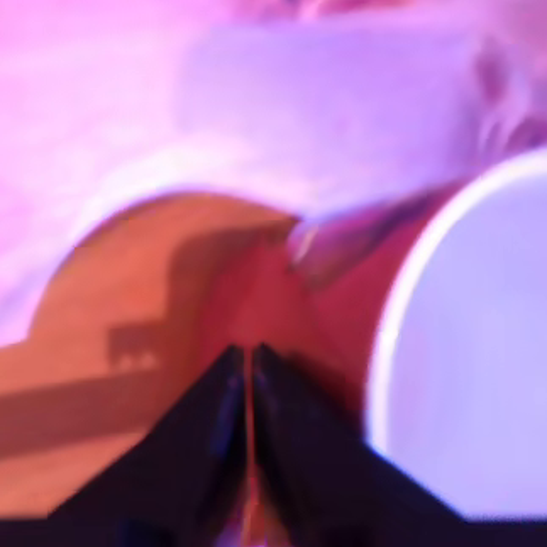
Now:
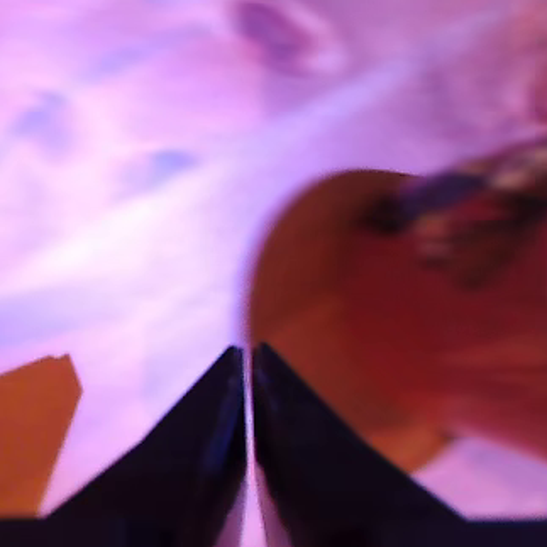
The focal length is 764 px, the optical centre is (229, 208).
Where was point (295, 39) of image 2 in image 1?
out of view
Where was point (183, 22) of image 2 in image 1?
out of view
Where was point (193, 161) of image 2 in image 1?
out of view
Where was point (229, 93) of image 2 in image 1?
out of view
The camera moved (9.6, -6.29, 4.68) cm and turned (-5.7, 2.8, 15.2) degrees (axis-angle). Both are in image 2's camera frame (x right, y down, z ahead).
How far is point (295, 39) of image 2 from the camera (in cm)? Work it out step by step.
Match in image 1: out of view, so can't triangulate
Depth ≈ 22.0 cm
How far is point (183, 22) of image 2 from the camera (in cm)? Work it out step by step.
Match in image 1: out of view, so can't triangulate
Depth ≈ 20.5 cm
